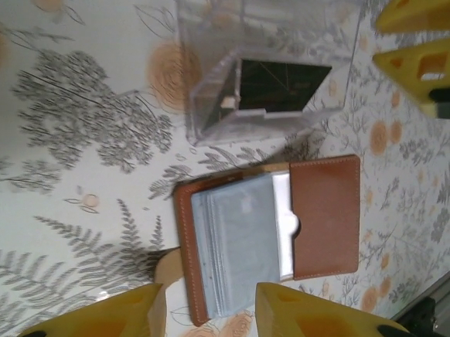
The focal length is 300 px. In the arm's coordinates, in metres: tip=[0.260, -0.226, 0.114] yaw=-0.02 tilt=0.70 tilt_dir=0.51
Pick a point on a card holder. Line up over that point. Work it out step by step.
Card holder: pixel (326, 216)
Where the gripper would land: (108, 230)
Gap right in the image ≈ 0.169 m
Gap up in the image ≈ -0.011 m, after correcting for the viewing angle (in raw pixels, the point is above the landing spot)
Image right, in the arm's axes = (cos(yaw), sin(yaw)) = (cos(-0.02), sin(-0.02)) = (1.000, -0.020)
Image up, in the arm's axes = (-sin(yaw), cos(yaw)) = (0.020, 1.000)
Move = gap right * image right + gap up * image up = 0.169 * (1.000, -0.020) + (-0.011) * (0.020, 1.000) = (0.169, -0.014) m
New position = tip + move = (0.260, -0.226) + (0.169, -0.014) = (0.429, -0.240) m
Length of the move = sqrt(0.169^2 + (-0.014)^2) = 0.170 m
Already lined up (within 0.02 m)? 0.170 >= 0.02, so no
